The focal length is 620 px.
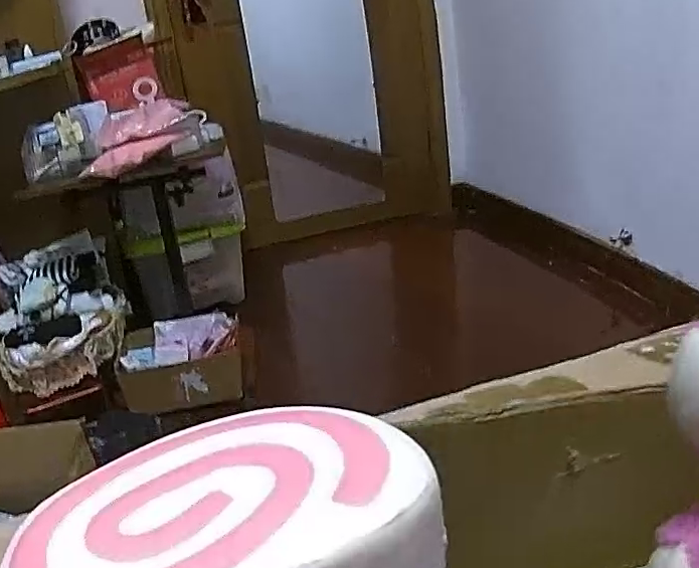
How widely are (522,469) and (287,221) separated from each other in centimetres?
183.5

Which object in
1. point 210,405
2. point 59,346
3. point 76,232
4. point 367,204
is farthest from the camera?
point 367,204

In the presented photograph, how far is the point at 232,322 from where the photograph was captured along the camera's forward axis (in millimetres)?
1205

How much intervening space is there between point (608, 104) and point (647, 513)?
1472 mm

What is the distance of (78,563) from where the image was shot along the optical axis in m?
0.076

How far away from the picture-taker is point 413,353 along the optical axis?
54.90 inches

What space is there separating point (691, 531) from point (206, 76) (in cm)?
179.7

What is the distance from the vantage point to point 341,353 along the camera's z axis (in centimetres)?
139.7

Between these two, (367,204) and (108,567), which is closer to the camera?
(108,567)

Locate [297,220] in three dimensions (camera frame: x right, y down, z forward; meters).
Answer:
(-0.166, -0.209, 2.033)

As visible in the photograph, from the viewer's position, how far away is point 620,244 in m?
1.584

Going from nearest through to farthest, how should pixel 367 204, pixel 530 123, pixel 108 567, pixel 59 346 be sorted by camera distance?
pixel 108 567
pixel 59 346
pixel 530 123
pixel 367 204

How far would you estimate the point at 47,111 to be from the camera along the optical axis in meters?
1.227

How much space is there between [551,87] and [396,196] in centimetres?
69.6

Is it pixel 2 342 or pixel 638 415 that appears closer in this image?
pixel 638 415

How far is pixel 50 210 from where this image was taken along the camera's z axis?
4.238 feet

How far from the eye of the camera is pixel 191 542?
7.8cm

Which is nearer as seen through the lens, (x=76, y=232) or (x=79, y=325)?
(x=79, y=325)

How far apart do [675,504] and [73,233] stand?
1.356 meters

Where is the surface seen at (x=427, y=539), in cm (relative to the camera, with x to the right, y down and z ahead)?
(1.2, 3.6, 8.3)

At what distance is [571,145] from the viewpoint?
1.659 m

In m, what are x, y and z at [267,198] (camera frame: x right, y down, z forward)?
(-0.252, -0.272, 1.942)

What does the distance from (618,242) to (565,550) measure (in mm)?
1509
